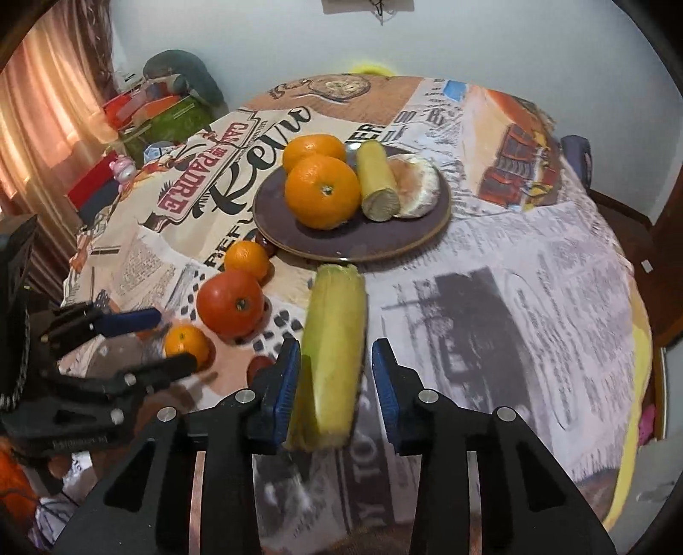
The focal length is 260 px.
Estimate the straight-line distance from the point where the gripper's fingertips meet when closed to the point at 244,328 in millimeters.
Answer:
73

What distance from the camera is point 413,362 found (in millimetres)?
157

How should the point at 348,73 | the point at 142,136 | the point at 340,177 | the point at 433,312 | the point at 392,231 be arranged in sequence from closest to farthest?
the point at 433,312 < the point at 340,177 < the point at 392,231 < the point at 348,73 < the point at 142,136

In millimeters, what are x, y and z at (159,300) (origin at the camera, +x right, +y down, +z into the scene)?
(-168, 17, 216)

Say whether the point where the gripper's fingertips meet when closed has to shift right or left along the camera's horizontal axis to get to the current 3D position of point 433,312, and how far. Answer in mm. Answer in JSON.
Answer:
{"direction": "right", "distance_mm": 69}

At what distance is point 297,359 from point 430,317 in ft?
0.349

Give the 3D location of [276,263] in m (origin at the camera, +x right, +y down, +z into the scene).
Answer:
(-0.049, -0.017, 0.222)

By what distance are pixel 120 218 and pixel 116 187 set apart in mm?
653

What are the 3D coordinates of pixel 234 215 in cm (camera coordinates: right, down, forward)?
(-10.8, -7.4, 27.0)

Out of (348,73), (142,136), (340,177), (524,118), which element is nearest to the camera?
(340,177)

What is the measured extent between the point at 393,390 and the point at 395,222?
7.03 inches

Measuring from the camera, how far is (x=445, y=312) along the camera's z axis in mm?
174

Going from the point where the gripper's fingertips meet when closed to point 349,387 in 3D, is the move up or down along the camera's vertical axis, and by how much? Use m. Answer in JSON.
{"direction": "down", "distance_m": 0.019}

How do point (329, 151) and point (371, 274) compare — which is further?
point (329, 151)

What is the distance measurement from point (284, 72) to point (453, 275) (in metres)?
1.436

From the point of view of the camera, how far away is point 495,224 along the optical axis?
211mm

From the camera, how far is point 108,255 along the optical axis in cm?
30.5

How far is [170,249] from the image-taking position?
26.4 cm

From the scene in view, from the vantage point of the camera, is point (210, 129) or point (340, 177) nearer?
point (340, 177)

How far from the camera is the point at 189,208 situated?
30.4cm

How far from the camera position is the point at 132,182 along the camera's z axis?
1.098 feet

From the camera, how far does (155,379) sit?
11.5 cm

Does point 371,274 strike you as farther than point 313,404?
Yes

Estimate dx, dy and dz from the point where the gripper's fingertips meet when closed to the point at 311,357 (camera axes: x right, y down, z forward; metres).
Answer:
(-0.013, 0.004, 0.011)

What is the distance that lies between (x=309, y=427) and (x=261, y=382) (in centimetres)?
5.0

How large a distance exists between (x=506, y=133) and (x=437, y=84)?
23.6 centimetres

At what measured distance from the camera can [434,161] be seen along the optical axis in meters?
0.284
